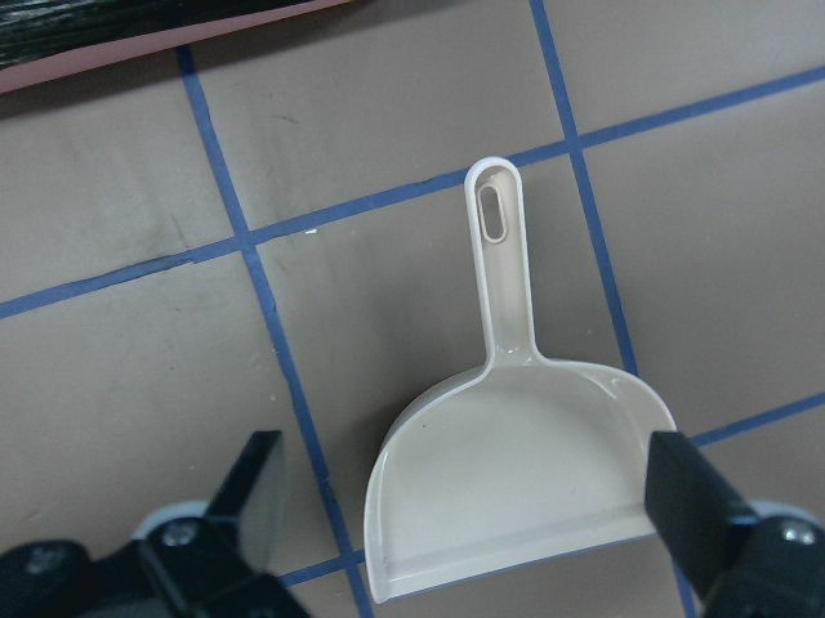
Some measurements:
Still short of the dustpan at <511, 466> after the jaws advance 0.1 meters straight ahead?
Yes
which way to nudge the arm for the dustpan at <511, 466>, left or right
right
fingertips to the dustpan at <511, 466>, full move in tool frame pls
0.047 meters to the right, 0.133 meters down, 0.258 meters forward
